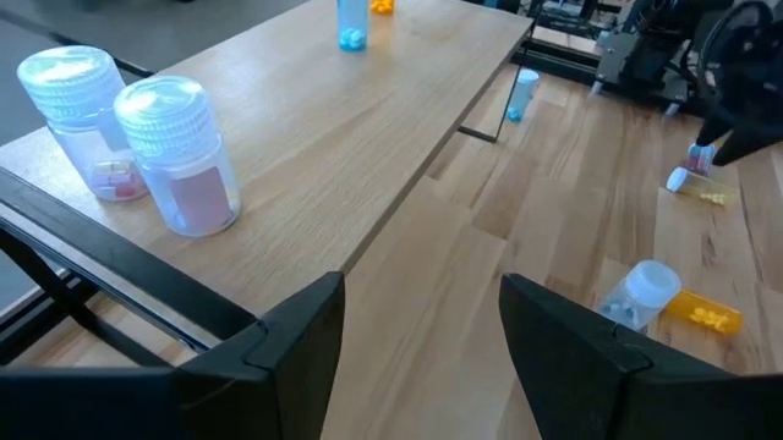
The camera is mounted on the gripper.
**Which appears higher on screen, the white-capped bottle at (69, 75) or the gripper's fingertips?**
The white-capped bottle at (69, 75).

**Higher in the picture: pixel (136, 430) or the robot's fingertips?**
The robot's fingertips.

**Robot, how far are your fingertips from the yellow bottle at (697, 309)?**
About 33.3 cm.

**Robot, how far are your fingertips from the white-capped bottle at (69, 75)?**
About 15.8 cm.

